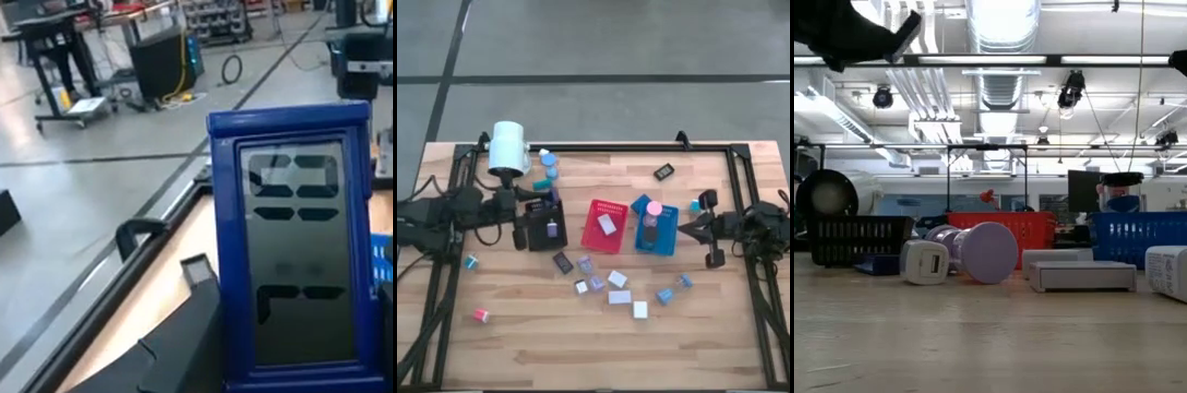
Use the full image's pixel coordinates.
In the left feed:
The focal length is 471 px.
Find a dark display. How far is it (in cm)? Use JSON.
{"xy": [300, 244], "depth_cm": 9.9}
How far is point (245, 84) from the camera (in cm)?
454.2
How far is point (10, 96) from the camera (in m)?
5.36
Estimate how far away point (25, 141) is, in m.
4.21
